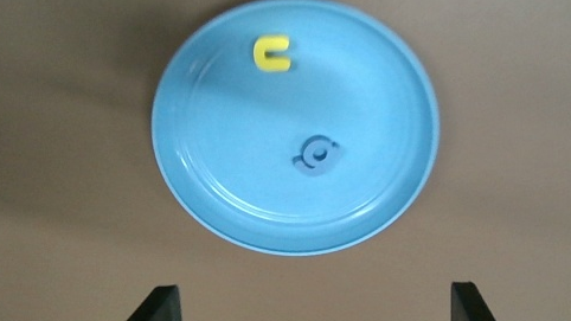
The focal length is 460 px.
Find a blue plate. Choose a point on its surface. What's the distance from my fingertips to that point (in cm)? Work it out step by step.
Where the fingertips would meet: at (317, 289), depth ≈ 16.4 cm
Blue plate: at (295, 120), depth ≈ 33.4 cm
Ahead = object depth − fingertip depth = 33.4 − 16.4 = 17.0 cm
Right of the fingertips ≈ -2.7 cm
Down from the fingertips ≈ -6.2 cm
Total distance = √(ahead² + right² + down²) = √(17.0² + (-2.7)² + (-6.2)²) = 18.3 cm
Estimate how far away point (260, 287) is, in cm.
39.9
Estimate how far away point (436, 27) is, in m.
0.318
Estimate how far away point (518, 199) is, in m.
0.381
